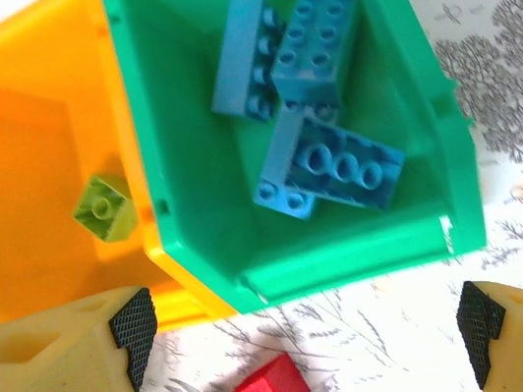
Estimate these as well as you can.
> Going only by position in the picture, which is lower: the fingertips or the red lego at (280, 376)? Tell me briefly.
The red lego at (280, 376) is lower in the picture.
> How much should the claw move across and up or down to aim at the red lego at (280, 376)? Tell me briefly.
12 mm to the left and 114 mm down.
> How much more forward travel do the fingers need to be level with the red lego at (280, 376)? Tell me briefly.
Roughly 60 mm.
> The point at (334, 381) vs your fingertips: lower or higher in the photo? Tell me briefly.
In the photo, the point at (334, 381) appears lower than the fingertips.
